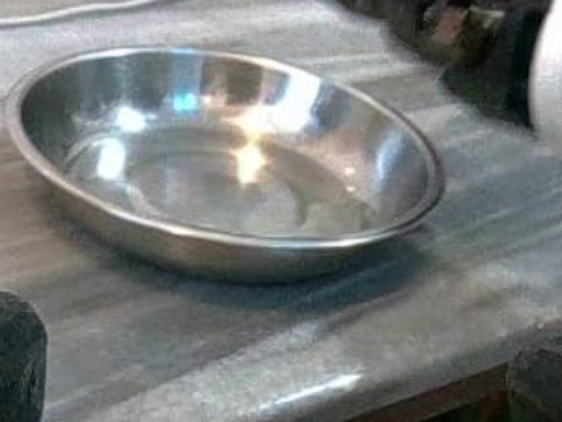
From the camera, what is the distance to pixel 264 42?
1.385ft

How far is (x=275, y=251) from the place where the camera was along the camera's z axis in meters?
0.219

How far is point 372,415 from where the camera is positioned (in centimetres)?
21.9

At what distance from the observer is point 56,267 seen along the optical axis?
0.217m

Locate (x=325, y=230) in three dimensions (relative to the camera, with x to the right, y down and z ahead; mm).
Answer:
(15, 7, 260)

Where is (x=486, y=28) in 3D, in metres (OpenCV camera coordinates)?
(0.065, -0.057, 0.252)

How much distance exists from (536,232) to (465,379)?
7.6 cm

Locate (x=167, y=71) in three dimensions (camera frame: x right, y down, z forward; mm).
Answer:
(-46, -55, 310)

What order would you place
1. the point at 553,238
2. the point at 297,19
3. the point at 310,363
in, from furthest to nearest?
the point at 297,19
the point at 553,238
the point at 310,363

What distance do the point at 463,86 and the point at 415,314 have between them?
0.279ft

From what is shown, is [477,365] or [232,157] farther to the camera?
[232,157]

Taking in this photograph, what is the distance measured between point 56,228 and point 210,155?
0.074 metres

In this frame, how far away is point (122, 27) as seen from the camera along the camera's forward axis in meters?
0.400

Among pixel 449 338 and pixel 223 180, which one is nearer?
pixel 449 338

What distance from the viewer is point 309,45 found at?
430mm

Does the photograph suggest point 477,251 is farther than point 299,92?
No

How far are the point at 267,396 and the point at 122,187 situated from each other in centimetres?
10.1

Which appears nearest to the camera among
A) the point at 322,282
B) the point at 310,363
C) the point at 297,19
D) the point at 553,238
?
the point at 310,363

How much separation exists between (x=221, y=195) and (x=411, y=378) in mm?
94

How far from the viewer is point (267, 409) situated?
0.192 m

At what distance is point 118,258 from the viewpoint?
8.90 inches

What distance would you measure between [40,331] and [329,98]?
23.0cm

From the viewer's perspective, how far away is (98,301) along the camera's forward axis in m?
0.208
